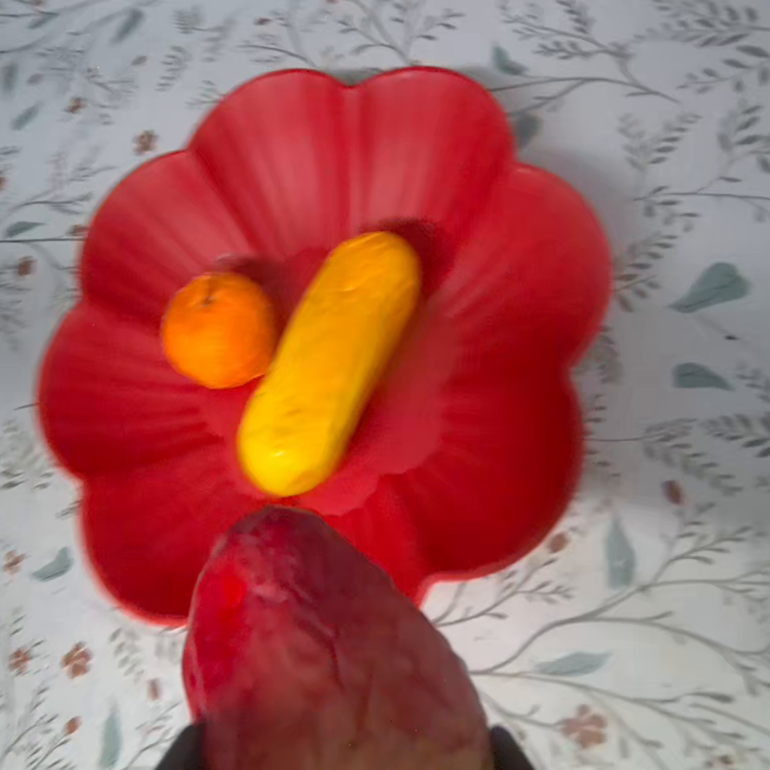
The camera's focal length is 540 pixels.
Tell me the move, in the camera's own directions (left/right, up/down, forward/back), that brings the bowl at (315, 160) to where the large orange at (219, 317) is. Answer: left 43 mm, then down 76 mm, then back 18 mm
Is a finger opening of 70 mm too small for the yellow fruit at (310, 397)? Return a boolean. Answer: false
how far and which way, in camera directions (left/right, up/down, forward/back), is the large orange at (219, 317) from the yellow fruit at (310, 397)? Answer: left 43 mm, then up 36 mm, then forward 23 mm
